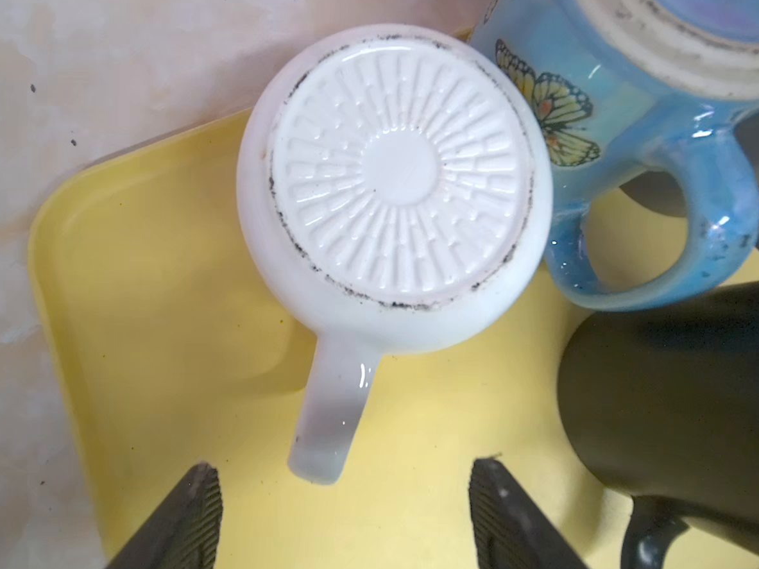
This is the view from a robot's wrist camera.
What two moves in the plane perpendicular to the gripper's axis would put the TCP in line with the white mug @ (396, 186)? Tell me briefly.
Move the gripper 1.6 cm right and 4.9 cm up.
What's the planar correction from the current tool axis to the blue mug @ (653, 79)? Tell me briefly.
Go 7.8 cm right and 7.5 cm up.
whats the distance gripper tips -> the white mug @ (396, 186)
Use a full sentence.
From the end effector fingertips to the white mug @ (396, 186) it is 7.2 cm.
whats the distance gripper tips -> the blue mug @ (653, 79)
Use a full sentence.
From the end effector fingertips to the blue mug @ (653, 79) it is 11.9 cm.
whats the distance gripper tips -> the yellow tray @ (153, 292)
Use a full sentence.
From the end effector fingertips to the yellow tray @ (153, 292) it is 13.2 cm.
